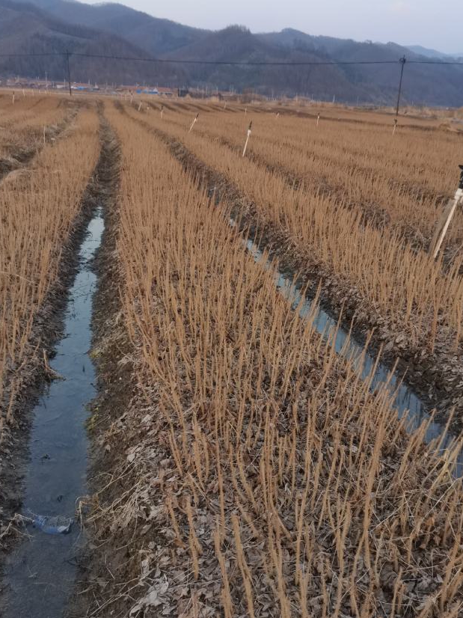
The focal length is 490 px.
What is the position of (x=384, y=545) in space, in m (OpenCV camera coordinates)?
(0.89, 1.38, 2.79)

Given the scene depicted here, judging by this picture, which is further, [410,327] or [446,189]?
[446,189]

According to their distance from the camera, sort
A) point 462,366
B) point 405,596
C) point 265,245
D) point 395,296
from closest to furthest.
point 405,596, point 462,366, point 395,296, point 265,245

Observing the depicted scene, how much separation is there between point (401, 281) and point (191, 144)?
41.6 ft

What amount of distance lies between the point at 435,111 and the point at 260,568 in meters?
57.8

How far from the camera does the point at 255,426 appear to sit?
3901mm

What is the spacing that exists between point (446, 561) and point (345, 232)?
587 cm

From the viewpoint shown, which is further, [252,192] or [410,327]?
[252,192]

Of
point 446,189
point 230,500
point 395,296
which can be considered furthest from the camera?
point 446,189

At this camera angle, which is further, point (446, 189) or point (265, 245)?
point (446, 189)

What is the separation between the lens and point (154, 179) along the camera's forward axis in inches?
434

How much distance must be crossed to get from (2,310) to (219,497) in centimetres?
366

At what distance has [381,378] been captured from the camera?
5330 mm

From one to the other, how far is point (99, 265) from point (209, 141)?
1168 centimetres

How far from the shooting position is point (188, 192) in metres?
10.2

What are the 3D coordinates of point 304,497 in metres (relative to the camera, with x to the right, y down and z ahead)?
(0.41, 1.04, 2.66)

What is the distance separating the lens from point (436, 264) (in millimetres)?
6481

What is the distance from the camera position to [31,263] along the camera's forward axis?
718 cm

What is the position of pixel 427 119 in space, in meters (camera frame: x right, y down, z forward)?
(17.04, -16.46, 42.53)

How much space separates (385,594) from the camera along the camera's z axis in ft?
8.35

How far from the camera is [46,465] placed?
4.05 m

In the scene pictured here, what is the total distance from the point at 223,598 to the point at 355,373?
2.64 meters

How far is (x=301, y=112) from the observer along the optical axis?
4826cm
